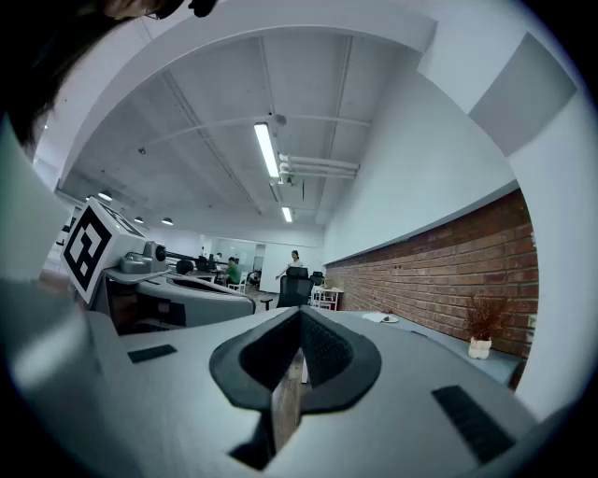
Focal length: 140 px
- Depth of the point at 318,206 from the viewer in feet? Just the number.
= 14.9
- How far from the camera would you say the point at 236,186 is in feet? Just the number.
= 12.6
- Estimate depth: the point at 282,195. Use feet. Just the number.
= 12.2
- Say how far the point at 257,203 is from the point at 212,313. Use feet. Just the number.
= 16.4
